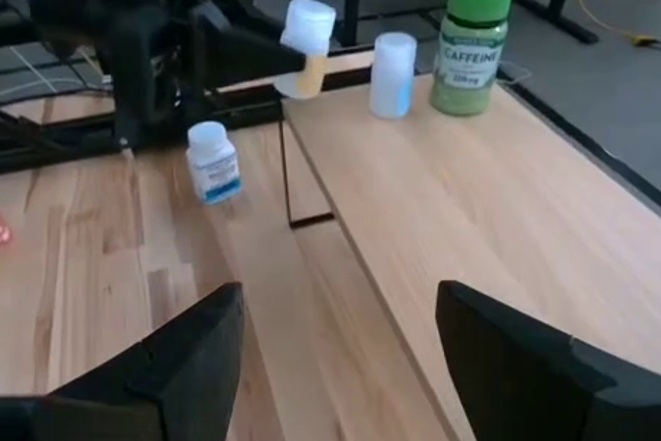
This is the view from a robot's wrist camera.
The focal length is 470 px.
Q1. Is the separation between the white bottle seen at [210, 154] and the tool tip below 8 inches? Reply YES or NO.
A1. NO

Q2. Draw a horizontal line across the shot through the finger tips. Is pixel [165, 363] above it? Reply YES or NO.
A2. NO.

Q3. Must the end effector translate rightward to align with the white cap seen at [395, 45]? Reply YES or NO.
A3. YES

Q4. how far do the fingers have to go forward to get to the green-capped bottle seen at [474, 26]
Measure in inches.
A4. 10 inches forward.

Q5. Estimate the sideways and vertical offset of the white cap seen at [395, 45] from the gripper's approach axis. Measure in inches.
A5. In the tool frame, pointing the fingers straight at the white cap seen at [395, 45] calls for a shift of 2 inches right and 2 inches up.

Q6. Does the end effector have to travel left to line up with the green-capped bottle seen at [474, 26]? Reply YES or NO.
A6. NO

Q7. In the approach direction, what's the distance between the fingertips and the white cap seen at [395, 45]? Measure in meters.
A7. It's 0.28 meters.

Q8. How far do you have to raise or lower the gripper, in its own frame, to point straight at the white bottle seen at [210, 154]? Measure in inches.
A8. The TCP, moving up or down in the tool frame to center on the white bottle seen at [210, 154], needs to go 2 inches down.

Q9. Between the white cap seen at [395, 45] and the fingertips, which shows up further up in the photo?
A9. The white cap seen at [395, 45] is further up in the photo.

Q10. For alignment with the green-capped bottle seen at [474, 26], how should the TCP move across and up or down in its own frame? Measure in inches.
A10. It's 4 inches right and 3 inches up in the gripper's frame.

